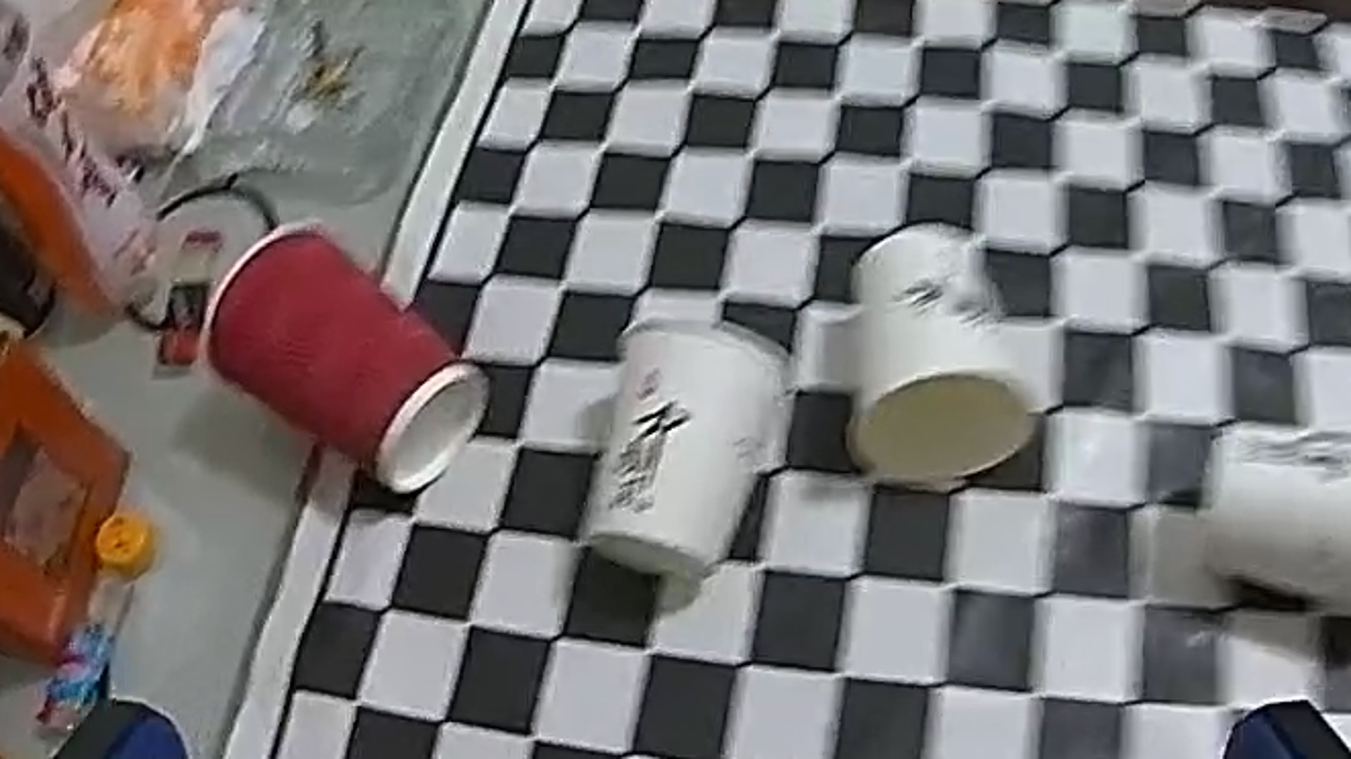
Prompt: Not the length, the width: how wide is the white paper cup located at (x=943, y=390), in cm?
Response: 6.3 cm

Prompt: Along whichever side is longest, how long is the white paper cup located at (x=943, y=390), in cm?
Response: 10.6 cm

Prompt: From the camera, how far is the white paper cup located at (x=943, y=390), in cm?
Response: 47.1 cm

